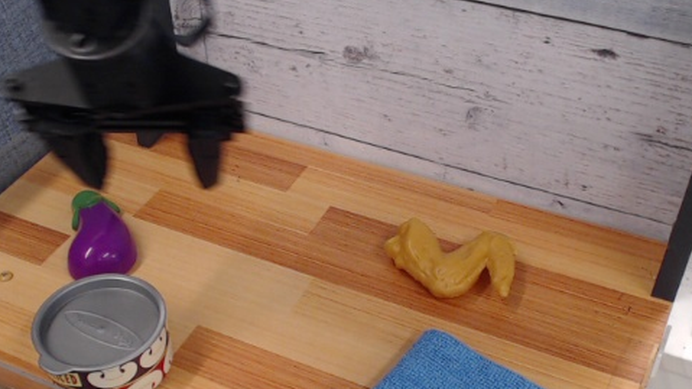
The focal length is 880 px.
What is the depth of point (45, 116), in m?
0.38
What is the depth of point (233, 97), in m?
0.37
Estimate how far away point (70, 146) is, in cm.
39.0
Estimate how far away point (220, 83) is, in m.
0.37
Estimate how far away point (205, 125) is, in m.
0.38
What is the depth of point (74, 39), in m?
0.33
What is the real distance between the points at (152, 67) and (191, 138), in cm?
3.4
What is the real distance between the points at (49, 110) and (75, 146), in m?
0.02
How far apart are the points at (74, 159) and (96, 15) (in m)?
0.10
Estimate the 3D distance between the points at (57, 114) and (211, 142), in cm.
6.8
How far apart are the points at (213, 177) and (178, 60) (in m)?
0.06
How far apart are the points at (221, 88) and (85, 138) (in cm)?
7.9
